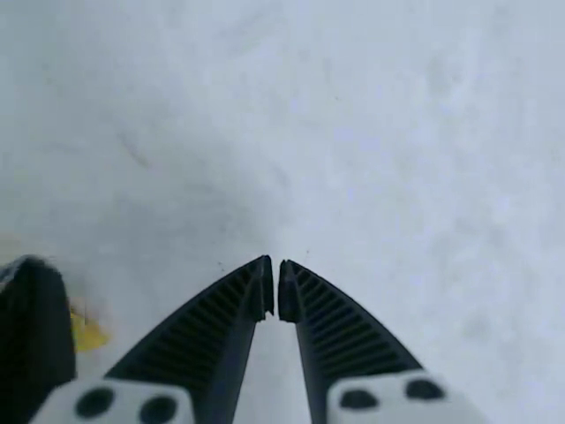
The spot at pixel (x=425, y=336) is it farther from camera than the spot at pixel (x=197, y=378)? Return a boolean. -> True
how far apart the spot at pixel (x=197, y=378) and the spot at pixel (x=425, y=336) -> 9.4 cm.
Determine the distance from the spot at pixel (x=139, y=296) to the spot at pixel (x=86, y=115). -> 6.8 cm.
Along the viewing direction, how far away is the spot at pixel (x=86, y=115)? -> 13.2 cm.
